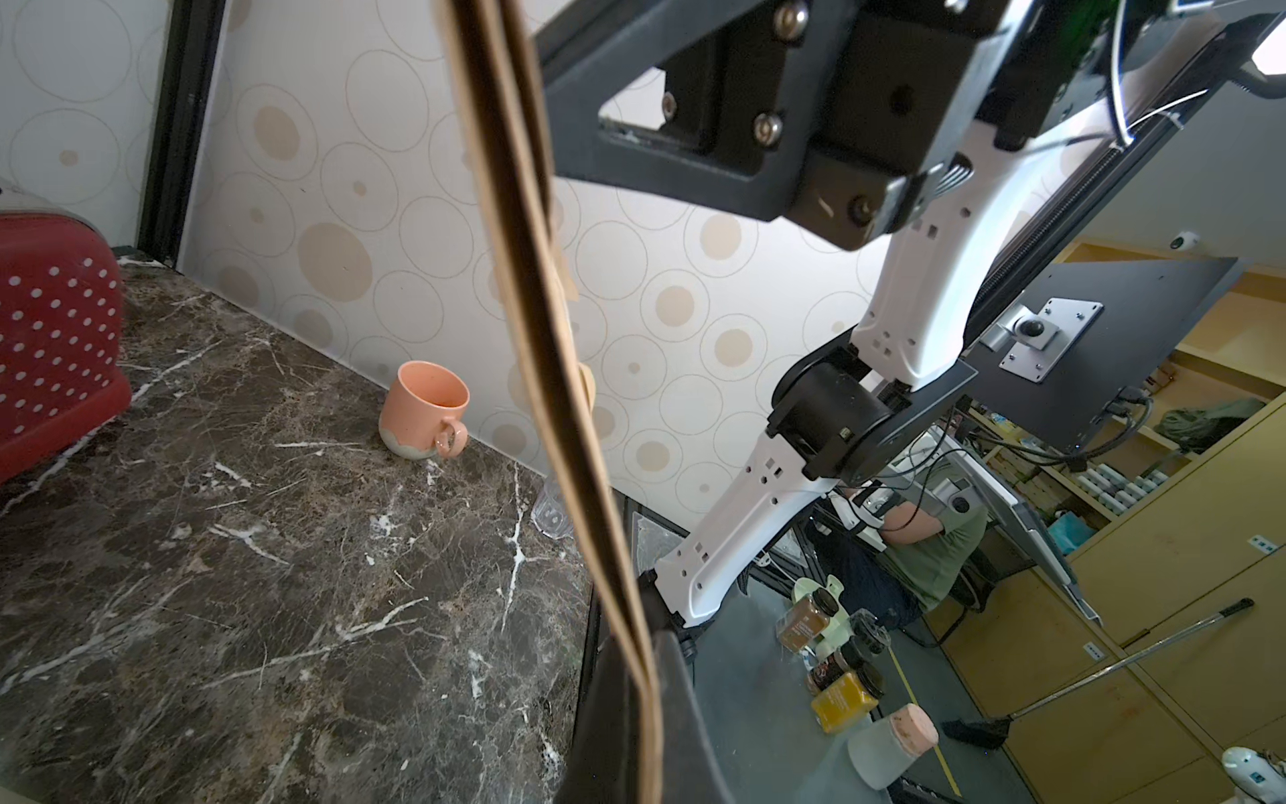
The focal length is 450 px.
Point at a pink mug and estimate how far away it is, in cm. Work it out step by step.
Location: (423, 421)
Endpoints: (382, 409), (466, 411)
Apparent span = √((466 − 382)² + (411 − 409)²) = 84 px
True span ≈ 10.2 cm
Depth = focal length × true span / apparent span = 450 × 10.2 / 84 = 54.6 cm
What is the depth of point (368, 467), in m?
0.54
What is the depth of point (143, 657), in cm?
31.4
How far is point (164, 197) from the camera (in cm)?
59.2
